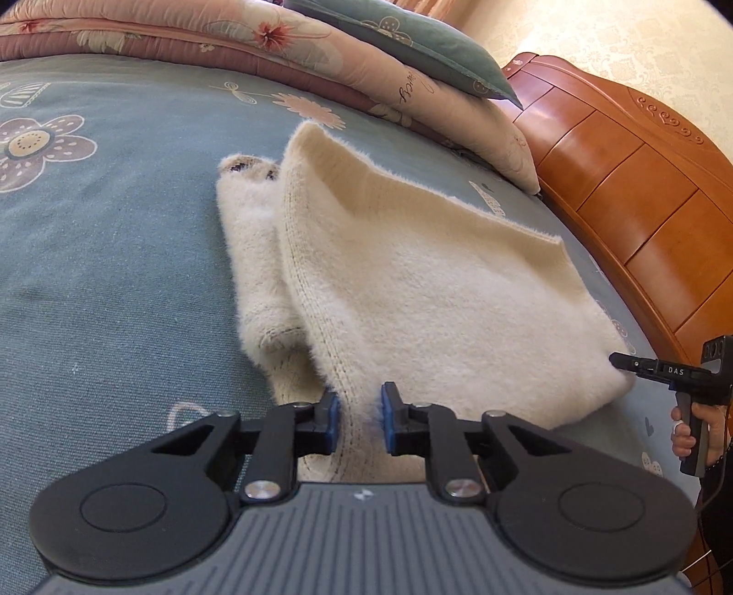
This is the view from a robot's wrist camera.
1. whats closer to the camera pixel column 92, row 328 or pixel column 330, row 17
pixel column 92, row 328
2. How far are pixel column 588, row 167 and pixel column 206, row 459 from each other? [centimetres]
127.9 cm
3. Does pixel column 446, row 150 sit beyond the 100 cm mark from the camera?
no
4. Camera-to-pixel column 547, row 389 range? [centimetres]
21.7 cm
